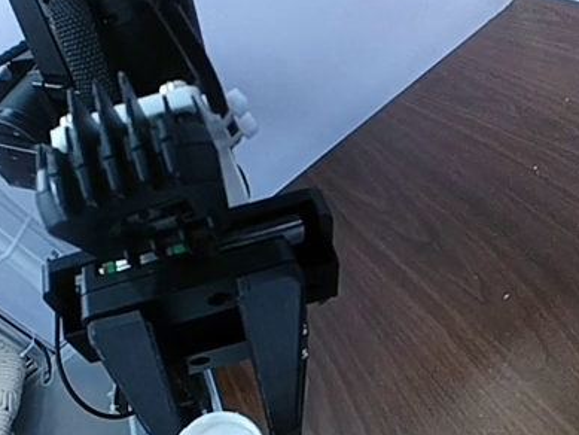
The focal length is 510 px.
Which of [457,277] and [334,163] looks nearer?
[457,277]

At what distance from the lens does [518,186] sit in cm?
48.0

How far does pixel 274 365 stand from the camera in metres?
0.14

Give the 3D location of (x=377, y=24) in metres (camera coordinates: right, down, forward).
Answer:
(0.134, -0.285, 0.708)

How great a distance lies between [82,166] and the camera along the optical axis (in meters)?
0.08

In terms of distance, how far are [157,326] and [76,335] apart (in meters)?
0.04

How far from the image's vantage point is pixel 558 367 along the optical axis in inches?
13.54

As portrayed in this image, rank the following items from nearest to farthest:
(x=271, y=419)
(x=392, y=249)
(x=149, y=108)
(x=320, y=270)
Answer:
(x=149, y=108)
(x=271, y=419)
(x=320, y=270)
(x=392, y=249)

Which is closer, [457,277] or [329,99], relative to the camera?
[457,277]

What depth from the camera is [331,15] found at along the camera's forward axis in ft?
2.23

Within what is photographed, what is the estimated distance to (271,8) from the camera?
64.4 centimetres

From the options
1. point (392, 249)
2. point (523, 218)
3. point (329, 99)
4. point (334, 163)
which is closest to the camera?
point (523, 218)

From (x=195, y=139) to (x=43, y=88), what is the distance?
0.518 feet

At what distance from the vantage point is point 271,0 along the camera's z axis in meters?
0.64

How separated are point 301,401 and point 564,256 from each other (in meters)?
0.35

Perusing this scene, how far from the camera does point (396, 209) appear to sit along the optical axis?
0.56 metres

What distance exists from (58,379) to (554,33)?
891mm

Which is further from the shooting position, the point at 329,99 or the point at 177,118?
the point at 329,99

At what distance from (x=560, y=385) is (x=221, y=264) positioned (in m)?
0.31

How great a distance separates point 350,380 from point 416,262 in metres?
0.14

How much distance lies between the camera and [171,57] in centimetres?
17.4

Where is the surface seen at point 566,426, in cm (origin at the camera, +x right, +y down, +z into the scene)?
(20.6, 14.7, 31.0)

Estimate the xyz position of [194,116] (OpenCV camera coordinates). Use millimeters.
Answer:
(-17, -18, 87)
